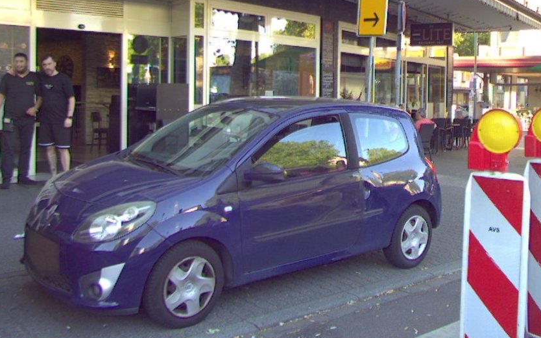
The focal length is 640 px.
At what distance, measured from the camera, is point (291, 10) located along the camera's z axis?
497 inches

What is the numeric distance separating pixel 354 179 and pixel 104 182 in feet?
6.46

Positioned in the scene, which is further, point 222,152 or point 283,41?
point 283,41

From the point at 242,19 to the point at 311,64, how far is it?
2064mm

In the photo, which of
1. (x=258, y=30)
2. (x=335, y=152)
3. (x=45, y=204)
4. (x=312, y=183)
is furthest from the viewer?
(x=258, y=30)

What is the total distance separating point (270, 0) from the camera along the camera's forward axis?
1214 cm

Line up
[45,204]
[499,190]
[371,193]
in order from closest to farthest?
[45,204] → [371,193] → [499,190]

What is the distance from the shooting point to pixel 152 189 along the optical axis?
4.33 meters

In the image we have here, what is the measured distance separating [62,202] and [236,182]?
119cm

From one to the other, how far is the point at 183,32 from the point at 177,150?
647 centimetres

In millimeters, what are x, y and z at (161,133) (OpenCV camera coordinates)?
(-908, -294, 5482)

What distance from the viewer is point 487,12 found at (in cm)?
1693

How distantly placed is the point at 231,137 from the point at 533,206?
5.53 meters

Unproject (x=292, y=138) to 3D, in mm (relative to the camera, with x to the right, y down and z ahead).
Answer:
(240, -307, 6723)

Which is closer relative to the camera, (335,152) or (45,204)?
(45,204)

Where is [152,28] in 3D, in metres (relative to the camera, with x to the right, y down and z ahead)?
(-2.02, -2.33, 11.18)

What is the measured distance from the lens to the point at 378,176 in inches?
212

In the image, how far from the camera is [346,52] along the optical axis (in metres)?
15.2

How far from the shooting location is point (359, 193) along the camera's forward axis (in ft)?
17.2

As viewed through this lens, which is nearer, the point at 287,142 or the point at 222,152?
the point at 222,152

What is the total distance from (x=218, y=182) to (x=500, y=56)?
30021 mm

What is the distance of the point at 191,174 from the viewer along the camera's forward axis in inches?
174

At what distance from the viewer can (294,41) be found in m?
12.7
